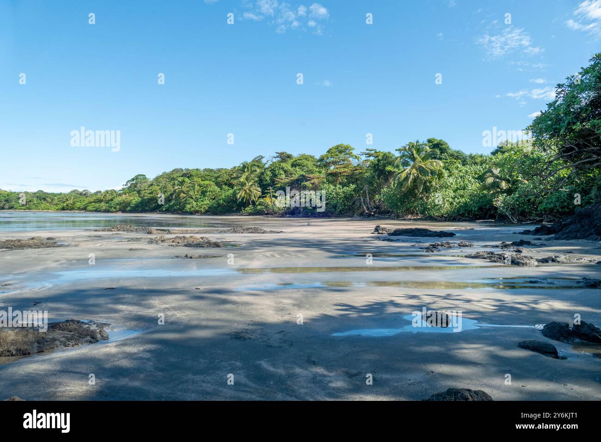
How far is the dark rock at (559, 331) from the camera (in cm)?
422.3
